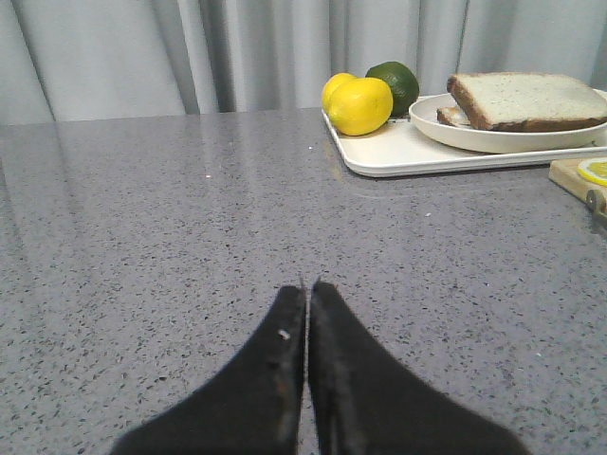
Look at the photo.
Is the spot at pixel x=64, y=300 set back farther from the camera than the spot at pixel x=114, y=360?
Yes.
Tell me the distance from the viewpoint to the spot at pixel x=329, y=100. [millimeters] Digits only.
558
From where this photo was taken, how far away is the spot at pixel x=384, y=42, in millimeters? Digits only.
668
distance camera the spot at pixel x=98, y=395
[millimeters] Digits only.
204
